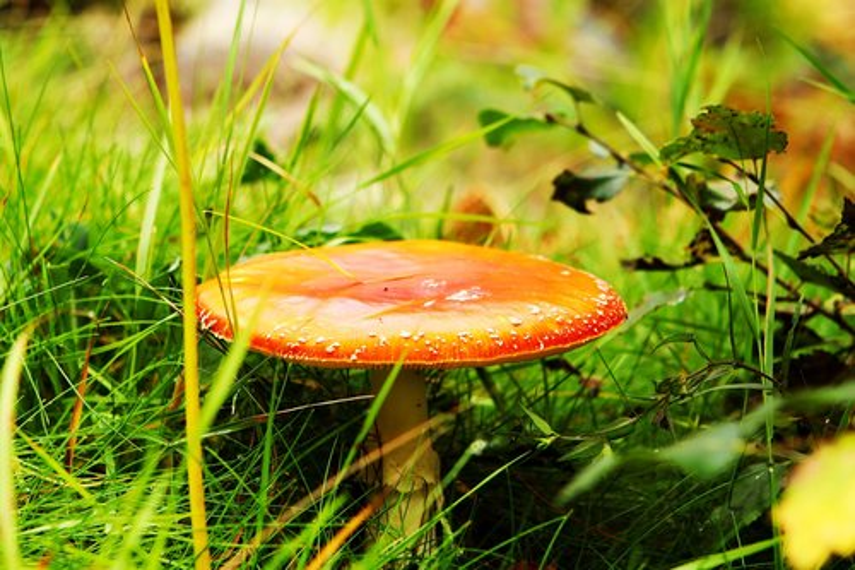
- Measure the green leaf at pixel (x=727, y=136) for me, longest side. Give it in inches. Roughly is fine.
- The actual length of the green leaf at pixel (x=727, y=136) is close to 2 in.
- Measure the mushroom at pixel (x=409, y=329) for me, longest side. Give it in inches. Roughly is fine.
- The actual length of the mushroom at pixel (x=409, y=329) is close to 6 in.
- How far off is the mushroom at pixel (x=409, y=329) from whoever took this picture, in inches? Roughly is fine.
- In this image, the depth of the mushroom at pixel (x=409, y=329) is roughly 20 in.
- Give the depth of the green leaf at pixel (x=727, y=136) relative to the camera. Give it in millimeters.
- The range from the camera to the green leaf at pixel (x=727, y=136) is 555 mm.
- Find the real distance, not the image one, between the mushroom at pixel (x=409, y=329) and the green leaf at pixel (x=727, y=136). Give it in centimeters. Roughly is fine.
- A string stretched from the mushroom at pixel (x=409, y=329) to the green leaf at pixel (x=727, y=136) would measure 15 cm.
